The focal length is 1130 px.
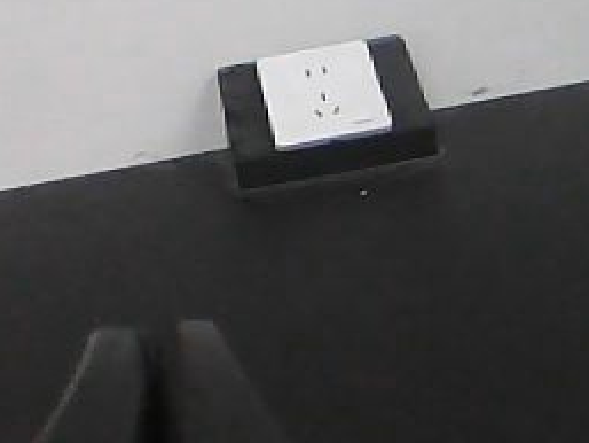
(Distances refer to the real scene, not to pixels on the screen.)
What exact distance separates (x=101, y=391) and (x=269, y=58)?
0.779 meters

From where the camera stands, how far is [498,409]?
1.799ft

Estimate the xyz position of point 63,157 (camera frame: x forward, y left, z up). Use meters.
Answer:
(0.870, 0.180, 0.049)

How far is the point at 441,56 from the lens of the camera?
35.05 inches

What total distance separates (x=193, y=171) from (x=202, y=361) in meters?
0.749

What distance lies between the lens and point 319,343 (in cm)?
61.6

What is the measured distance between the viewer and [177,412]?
0.328ft

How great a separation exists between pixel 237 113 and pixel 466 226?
20.0 cm

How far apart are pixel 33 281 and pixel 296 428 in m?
0.243

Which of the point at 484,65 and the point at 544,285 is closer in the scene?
the point at 544,285

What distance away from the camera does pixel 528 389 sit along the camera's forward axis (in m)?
0.561

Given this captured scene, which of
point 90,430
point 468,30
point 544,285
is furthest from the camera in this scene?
point 468,30

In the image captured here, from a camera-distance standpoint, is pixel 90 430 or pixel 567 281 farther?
pixel 567 281

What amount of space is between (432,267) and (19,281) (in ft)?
0.850

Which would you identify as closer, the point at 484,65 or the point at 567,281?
the point at 567,281

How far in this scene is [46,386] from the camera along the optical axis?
60.7 cm

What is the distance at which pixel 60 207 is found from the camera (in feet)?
2.679

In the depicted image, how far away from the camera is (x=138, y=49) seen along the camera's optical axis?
2.773 ft

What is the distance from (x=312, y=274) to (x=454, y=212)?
11.0cm

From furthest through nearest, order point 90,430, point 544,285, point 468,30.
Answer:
point 468,30
point 544,285
point 90,430

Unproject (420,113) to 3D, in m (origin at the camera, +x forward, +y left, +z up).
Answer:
(0.822, -0.090, 0.078)

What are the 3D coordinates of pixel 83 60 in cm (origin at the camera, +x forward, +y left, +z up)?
(84.1, 15.9, 12.1)

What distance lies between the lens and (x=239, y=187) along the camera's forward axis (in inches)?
32.05
